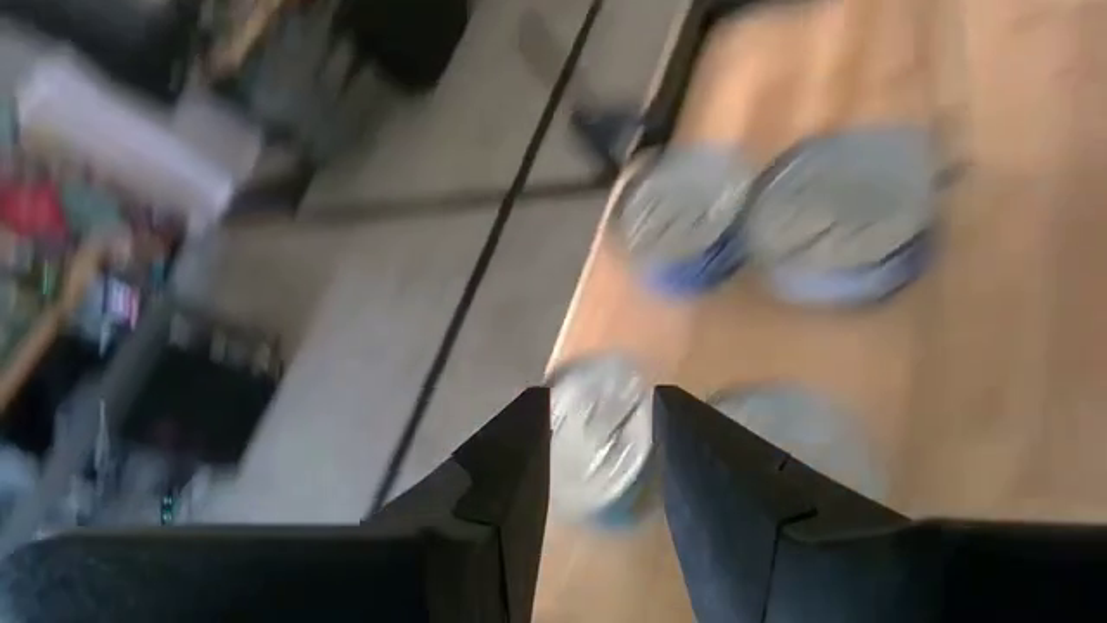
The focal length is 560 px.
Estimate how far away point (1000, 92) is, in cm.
31.6
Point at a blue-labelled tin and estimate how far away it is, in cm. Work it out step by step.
Pixel: (682, 187)
Opposite edges: (683, 146), (683, 296)
Size in pixels = 296 - 146 = 150 px
True size ≈ 8.9 cm
Distance from the camera = focal length · true size / size in pixels = 560 · 8.9 / 150 = 33.2 cm
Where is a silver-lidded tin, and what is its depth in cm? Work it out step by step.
Pixel: (843, 192)
Opposite edges: (841, 134), (841, 303)
Size in pixels = 303 - 134 = 169 px
True size ≈ 8.3 cm
Distance from the camera = focal length · true size / size in pixels = 560 · 8.3 / 169 = 27.5 cm
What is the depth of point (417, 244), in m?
2.477
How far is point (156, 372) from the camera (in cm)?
219.9
